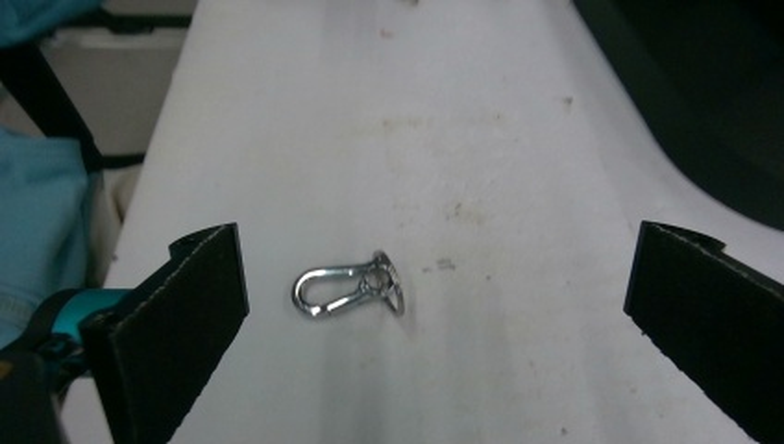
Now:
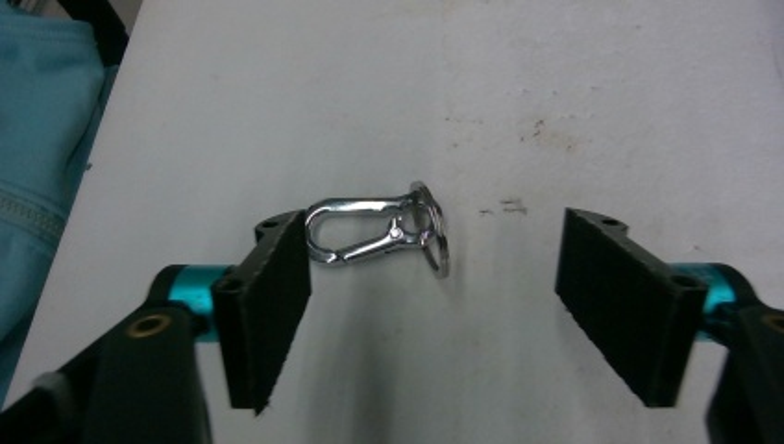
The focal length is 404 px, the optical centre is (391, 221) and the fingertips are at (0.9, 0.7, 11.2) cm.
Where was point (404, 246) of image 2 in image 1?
[371, 298]
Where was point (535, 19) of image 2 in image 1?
[448, 136]
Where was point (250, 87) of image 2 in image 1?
[248, 190]
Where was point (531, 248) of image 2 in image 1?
[461, 293]
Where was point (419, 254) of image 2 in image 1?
[382, 303]
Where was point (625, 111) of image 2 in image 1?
[514, 195]
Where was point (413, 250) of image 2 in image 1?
[377, 300]
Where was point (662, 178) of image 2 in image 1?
[542, 238]
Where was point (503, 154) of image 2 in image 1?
[436, 229]
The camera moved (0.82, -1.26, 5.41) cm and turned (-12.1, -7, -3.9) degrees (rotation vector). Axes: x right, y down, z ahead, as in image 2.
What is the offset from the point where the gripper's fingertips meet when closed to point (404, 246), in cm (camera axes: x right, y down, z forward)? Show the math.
Match in image 1: (371, 298)
Lens distortion: small
With the camera's turn undone = (371, 298) rotated by (12.1, 7, 3.9) degrees = (418, 212)
Shift in y = 212 − 246 = -34 px
Pixels from centre = 212 − 221 = -9 px
Depth = (focal length × move down − pixels from centre × move ahead) / shift = (404 × (-1.26) − (-9) × 5.41) / (-34) = (-509.04 − (-48.69)) / (-34) = -460.35 / (-34) = 13.5 cm
Right of the camera = (x − centre x) × depth / focal length = (404 − 391) × 13.5 / 404 = 0.4 cm
Down from the camera = (y − centre y) × depth / focal length = (246 − 221) × 13.5 / 404 = 0.8 cm
Offset = (right, down, depth) − fingertips = (0.4, 0.8, 13.5) − (0.9, 0.7, 11.2) = (-0.5, 0.1, 2.3) cm
Between the fingers? no
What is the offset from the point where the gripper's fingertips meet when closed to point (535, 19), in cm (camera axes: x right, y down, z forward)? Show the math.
Match in image 1: (448, 136)
Lens distortion: small, but the point shifts too little to triangulate reliably
Estimated depth ≈ 16.6 cm
Right of the camera = (x − centre x) × depth / focal length = (535 − 391) × 16.6 / 404 = 5.9 cm
Down from the camera = (y − centre y) × depth / focal length = (19 − 221) × 16.6 / 404 = -8.3 cm
Offset = (right, down, depth) − fingertips = (5.9, -8.3, 16.6) − (0.9, 0.7, 11.2) = (5.0, -9.0, 5.4) cm
Between the fingers? no
